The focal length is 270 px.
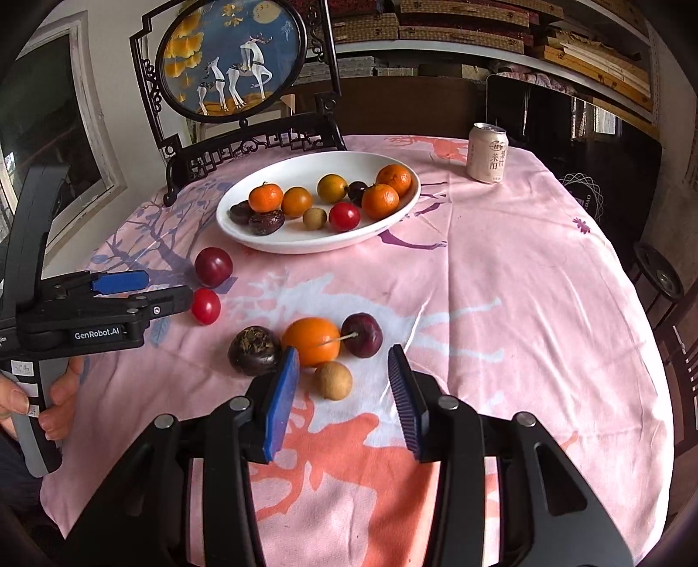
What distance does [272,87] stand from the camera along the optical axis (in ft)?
1.341

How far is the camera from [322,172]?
398mm

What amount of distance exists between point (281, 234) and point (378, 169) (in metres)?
0.183

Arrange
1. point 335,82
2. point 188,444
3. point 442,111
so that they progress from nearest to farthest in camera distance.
point 188,444
point 335,82
point 442,111

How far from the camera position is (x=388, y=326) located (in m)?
0.201

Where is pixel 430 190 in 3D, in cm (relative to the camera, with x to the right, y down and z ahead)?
(11.9, -13.2, 34.6)

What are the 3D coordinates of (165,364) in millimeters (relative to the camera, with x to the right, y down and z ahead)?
(-159, 71, 192)

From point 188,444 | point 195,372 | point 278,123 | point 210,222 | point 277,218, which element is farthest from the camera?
point 278,123

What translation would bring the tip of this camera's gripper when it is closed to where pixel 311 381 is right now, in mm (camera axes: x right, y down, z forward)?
(-24, 30, 47)

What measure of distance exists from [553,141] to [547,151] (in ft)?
0.205

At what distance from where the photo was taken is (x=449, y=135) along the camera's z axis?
3.099ft

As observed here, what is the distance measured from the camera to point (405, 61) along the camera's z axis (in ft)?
3.046

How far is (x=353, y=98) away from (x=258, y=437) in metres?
1.252

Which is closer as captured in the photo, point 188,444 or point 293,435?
point 188,444

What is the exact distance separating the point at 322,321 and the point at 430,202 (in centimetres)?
22.8

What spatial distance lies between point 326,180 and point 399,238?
0.116 meters

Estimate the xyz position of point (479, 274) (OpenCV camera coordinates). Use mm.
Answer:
(124, -9, 227)

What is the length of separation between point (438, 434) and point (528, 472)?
0.032 meters

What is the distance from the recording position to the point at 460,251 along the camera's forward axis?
0.830ft

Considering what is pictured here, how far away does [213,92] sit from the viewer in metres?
0.381

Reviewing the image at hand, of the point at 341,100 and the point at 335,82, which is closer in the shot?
the point at 335,82

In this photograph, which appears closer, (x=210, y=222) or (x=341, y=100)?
(x=210, y=222)

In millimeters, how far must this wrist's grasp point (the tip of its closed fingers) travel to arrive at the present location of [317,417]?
60

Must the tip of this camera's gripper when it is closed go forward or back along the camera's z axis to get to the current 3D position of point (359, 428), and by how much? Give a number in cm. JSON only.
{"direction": "forward", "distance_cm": 2.0}

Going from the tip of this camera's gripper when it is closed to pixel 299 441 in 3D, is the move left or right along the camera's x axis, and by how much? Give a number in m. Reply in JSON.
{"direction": "left", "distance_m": 0.030}

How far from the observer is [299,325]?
17.7 cm

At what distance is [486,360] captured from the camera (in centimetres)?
16.7
